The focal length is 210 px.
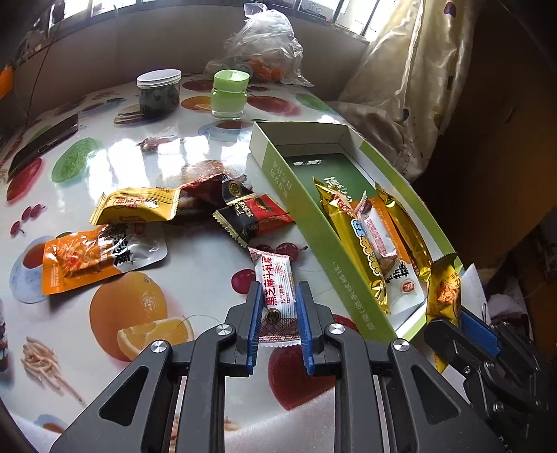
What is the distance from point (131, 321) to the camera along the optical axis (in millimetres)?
111

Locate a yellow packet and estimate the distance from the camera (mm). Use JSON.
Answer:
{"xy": [139, 205], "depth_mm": 136}

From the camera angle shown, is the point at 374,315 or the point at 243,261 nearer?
the point at 374,315

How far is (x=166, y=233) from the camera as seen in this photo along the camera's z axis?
0.153 m

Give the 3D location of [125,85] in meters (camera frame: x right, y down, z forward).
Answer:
(-0.346, -0.340, 0.306)

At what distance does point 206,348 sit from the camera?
6.7 cm

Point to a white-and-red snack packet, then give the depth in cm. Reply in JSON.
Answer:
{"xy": [273, 269], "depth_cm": 13.4}

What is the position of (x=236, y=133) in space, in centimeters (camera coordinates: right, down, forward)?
(-5.1, -12.9, 25.1)

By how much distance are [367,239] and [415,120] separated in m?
0.569

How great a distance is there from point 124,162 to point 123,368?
200 mm

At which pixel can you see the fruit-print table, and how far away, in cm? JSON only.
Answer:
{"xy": [139, 302], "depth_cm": 11.9}

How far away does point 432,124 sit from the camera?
1.525ft

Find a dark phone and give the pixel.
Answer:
(45, 142)

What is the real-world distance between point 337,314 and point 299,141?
20.9 cm

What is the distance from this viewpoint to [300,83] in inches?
15.17

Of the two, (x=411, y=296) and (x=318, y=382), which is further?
(x=411, y=296)

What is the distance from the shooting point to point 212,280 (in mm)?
144

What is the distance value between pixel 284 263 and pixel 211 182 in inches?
3.41

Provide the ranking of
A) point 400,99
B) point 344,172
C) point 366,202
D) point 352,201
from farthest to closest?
point 400,99, point 344,172, point 352,201, point 366,202

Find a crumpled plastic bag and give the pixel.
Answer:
(265, 45)

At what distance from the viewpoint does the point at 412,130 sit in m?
0.486

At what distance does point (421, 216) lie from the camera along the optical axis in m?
0.211

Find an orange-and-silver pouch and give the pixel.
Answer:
(89,258)
